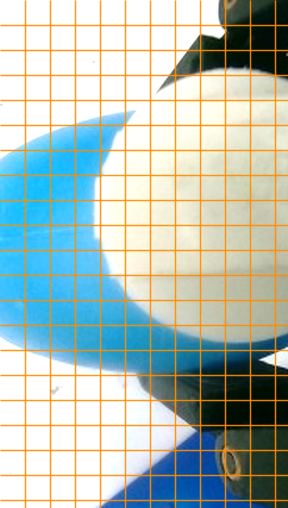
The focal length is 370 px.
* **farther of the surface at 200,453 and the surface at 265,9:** The surface at 200,453
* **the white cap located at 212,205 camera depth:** 0.054m
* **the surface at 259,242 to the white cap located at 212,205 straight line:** 0.009m
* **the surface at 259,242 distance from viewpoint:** 0.053m
